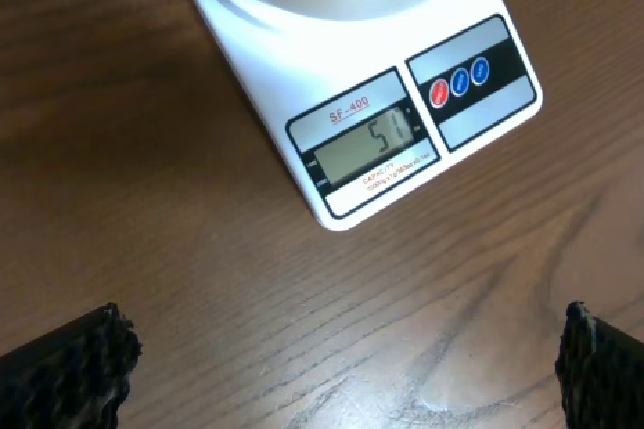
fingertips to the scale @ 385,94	Right: 0.018 meters, up: 0.010 meters, forward: 0.157 meters.
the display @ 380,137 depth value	0.231 meters.
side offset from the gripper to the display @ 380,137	Right: 0.015 meters.
